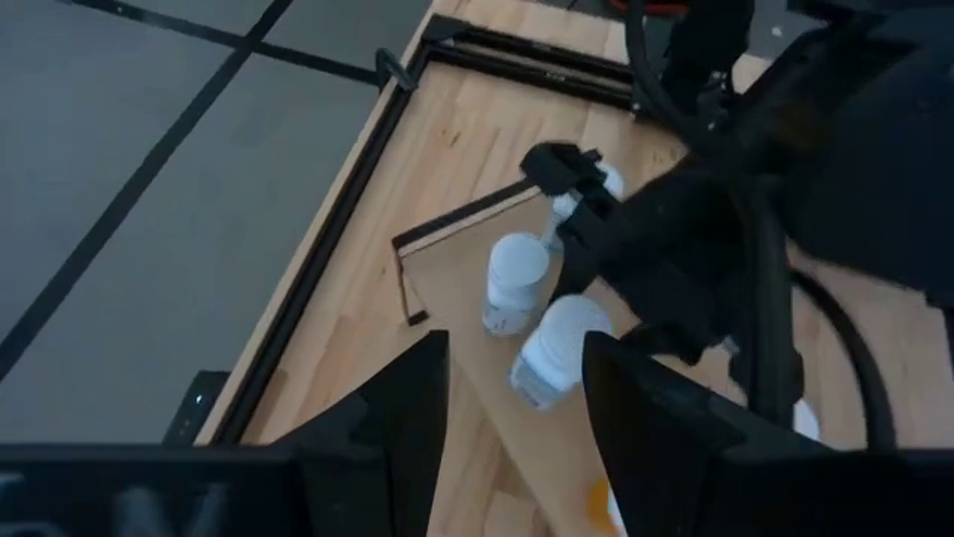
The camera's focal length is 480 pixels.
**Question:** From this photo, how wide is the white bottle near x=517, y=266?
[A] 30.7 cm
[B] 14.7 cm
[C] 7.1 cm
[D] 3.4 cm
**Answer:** D

